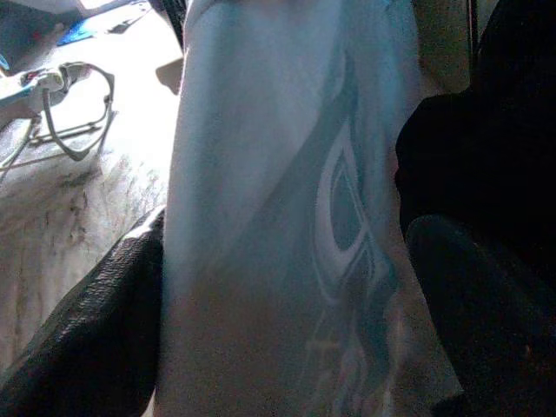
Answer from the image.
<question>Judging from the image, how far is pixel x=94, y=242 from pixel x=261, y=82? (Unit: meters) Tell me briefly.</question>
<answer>Straight-line distance, pixel x=94, y=242 to pixel x=261, y=82: 1.118 m.</answer>
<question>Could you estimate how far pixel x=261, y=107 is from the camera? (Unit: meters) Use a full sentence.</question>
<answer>Along the camera's viewing axis, pixel x=261, y=107 is 0.096 m out.</answer>
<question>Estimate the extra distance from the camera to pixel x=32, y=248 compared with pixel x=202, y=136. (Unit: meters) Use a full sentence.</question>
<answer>Measured from the camera, pixel x=32, y=248 sits behind pixel x=202, y=136 by 1.024 m.</answer>
